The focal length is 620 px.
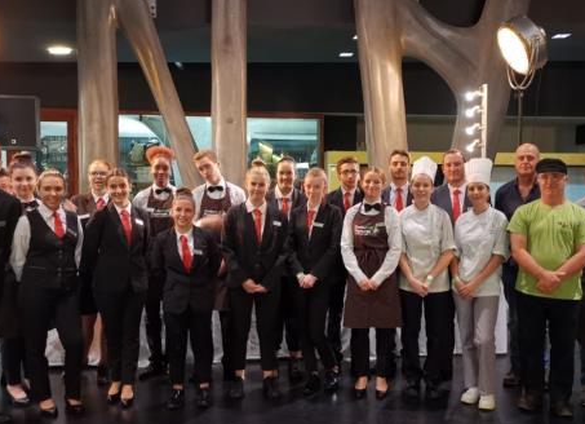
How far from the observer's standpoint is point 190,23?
6.92 m

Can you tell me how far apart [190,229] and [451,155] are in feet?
5.91

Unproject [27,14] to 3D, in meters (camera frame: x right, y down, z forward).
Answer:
(-2.88, -2.15, 6.89)

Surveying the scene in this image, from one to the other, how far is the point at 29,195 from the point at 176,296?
102 centimetres

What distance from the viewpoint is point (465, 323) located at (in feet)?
12.3

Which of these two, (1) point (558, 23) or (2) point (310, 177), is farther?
(1) point (558, 23)

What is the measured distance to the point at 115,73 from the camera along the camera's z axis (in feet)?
21.9

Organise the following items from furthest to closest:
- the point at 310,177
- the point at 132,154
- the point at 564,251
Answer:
the point at 132,154
the point at 310,177
the point at 564,251

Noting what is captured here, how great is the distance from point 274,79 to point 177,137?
120 inches

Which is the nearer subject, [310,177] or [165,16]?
[310,177]

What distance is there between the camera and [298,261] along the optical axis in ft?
13.0

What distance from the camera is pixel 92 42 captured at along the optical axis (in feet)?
21.3

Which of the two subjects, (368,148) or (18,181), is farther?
(368,148)

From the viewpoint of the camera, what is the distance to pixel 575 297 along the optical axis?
11.0 ft

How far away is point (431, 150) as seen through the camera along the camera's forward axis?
394 inches

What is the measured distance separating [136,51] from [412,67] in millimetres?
4270

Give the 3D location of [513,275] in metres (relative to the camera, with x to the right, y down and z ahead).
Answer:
(1.44, 0.42, 3.94)

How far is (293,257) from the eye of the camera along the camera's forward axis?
3941 millimetres

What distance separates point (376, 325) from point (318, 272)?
1.59 ft

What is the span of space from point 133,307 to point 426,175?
1.95 meters

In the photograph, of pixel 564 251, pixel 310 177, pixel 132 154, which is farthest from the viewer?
pixel 132 154

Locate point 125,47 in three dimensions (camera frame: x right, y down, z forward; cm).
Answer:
(-220, -218, 830)

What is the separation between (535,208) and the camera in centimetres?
345
